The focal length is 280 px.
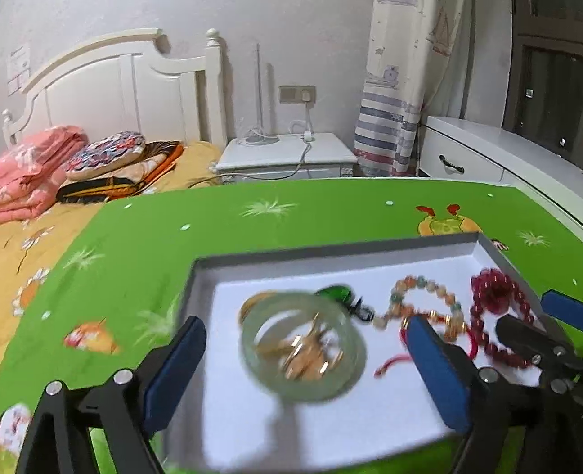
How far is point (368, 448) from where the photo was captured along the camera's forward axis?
0.411 ft

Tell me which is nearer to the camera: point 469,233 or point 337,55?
point 469,233

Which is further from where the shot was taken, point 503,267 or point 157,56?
point 157,56

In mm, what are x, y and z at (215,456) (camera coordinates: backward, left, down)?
(-123, 48, 130)

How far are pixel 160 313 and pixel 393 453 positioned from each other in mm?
211

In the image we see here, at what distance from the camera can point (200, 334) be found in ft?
0.345

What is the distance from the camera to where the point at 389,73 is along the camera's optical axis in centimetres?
88.9

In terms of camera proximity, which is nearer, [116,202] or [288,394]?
[288,394]

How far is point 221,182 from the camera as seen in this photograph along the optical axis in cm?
100.5

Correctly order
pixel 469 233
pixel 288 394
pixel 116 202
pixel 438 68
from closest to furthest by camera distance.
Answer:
pixel 288 394 → pixel 469 233 → pixel 116 202 → pixel 438 68

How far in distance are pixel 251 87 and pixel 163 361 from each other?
1340 mm

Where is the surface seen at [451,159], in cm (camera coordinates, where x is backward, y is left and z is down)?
(-69.7, -46.7, -23.3)

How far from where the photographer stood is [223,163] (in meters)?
1.012

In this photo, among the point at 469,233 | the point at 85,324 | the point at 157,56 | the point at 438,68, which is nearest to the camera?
the point at 85,324

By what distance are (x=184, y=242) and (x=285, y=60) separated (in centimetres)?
116.5

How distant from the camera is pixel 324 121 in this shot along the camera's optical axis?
1.302 m

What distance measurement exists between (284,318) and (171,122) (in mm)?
1307

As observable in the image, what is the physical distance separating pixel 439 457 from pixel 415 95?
0.915 meters

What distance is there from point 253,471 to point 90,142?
1650 mm

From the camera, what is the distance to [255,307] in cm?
18.4

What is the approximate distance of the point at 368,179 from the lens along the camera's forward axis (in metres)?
0.437

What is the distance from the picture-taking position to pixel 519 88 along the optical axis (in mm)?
677

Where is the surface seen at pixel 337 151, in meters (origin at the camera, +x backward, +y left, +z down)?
(-1.064, -0.181, -0.340)
